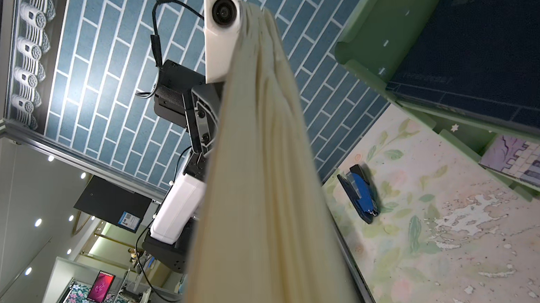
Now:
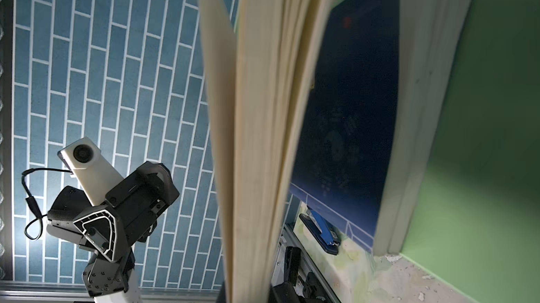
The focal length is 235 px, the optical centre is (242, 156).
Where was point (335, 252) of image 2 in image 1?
[369, 221]
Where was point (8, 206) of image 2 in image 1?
[52, 57]
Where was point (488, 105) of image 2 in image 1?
out of view
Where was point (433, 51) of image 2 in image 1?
out of view
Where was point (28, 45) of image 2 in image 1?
out of view
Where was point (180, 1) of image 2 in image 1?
out of view
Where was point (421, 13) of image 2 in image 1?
out of view
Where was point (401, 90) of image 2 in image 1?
out of view
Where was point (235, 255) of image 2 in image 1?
moved
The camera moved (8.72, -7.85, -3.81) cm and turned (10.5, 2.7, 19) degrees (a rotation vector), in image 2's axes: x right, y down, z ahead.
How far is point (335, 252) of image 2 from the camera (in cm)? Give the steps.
In image 1: (369, 221)
Lens distortion: small, but non-square pixels can throw off triangulation
Depth ~ 55.6 cm
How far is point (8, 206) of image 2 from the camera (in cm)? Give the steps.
In image 1: (52, 57)
Lens distortion: small, but non-square pixels can throw off triangulation
Depth ~ 64.3 cm
